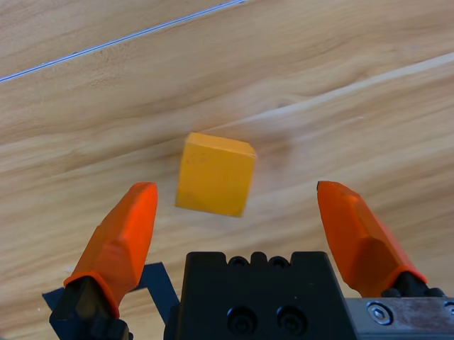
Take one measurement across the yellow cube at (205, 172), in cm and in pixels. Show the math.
True size ≈ 3.9 cm
Edges: (180, 168), (250, 181)
Size in the image = √((250 − 180)² + (181 − 168)²) = 71 px
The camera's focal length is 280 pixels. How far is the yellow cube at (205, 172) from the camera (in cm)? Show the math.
Depth = focal length × true size / size in the image = 280 × 3.9 / 71 = 15.4 cm
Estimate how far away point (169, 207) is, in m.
0.201
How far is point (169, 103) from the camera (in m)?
0.178
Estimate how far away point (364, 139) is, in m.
0.190
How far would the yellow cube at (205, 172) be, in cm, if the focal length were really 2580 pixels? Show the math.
Depth = focal length × true size / size in the image = 2580 × 3.9 / 71 = 141.7 cm
